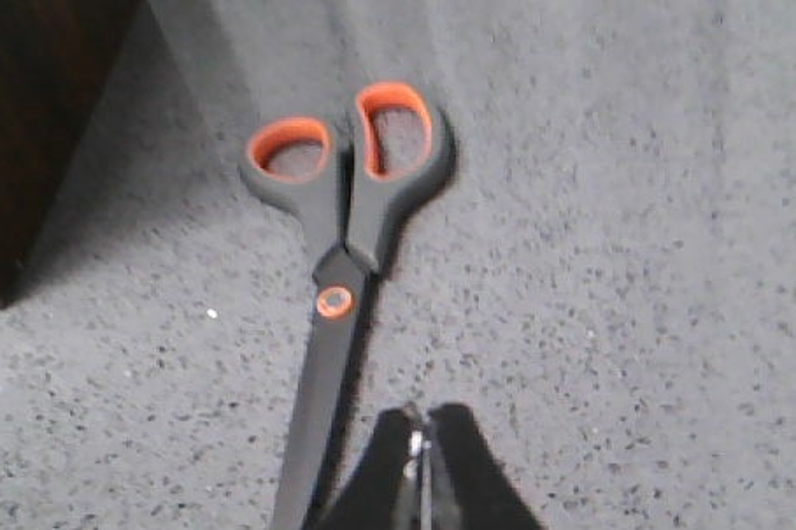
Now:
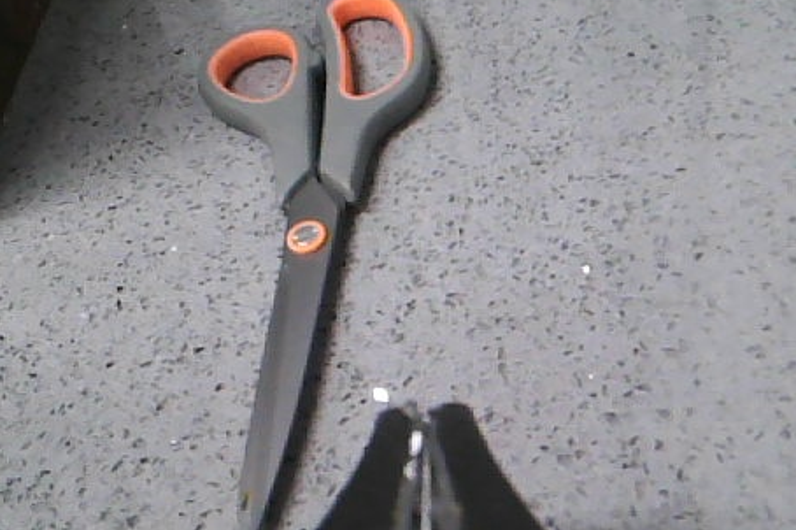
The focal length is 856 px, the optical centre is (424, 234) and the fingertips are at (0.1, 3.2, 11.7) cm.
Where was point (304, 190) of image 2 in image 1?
[332, 260]
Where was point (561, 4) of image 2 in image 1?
[570, 97]
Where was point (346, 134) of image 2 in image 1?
[371, 210]
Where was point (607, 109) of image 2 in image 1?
[611, 190]
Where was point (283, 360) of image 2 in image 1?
[311, 412]
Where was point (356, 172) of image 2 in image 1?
[381, 244]
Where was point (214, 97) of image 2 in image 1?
[251, 177]
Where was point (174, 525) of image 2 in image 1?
out of view
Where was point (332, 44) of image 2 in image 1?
[360, 130]
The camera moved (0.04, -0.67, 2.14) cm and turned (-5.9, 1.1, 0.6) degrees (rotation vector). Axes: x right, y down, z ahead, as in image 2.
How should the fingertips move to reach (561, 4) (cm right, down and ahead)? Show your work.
Match in image 1: (570, 97)
Lens distortion: small
Without the rotation = (570, 97) rotated by (5.9, -1.1, -0.6) degrees = (554, 4)
Disparity in x = 554 - 561 = -7 px, too small to triangulate
Estimated depth ~ 30.2 cm
Right of the camera = (x - centre x) * depth / focal length = (561 - 424) * 30.2 / 856 = 4.8 cm
Down from the camera = (y - centre y) * depth / focal length = (4 - 234) * 30.2 / 856 = -8.1 cm
From the fingertips = (right, down, depth) - fingertips = (4.8, -8.1, 30.2) - (0.1, 3.2, 11.7) = (4.7, -11.3, 18.5) cm
Between the fingers? no
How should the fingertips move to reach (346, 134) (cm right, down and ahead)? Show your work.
Match in image 1: (371, 210)
Lens distortion: small, but the shift is too small to rely on once the turn is undone
Estimated depth ~ 25.7 cm
Right of the camera = (x - centre x) * depth / focal length = (346 - 424) * 25.7 / 856 = -2.3 cm
Down from the camera = (y - centre y) * depth / focal length = (134 - 234) * 25.7 / 856 = -3.0 cm
From the fingertips = (right, down, depth) - fingertips = (-2.3, -3.0, 25.7) - (0.1, 3.2, 11.7) = (-2.4, -6.2, 14.0) cm
Between the fingers? no
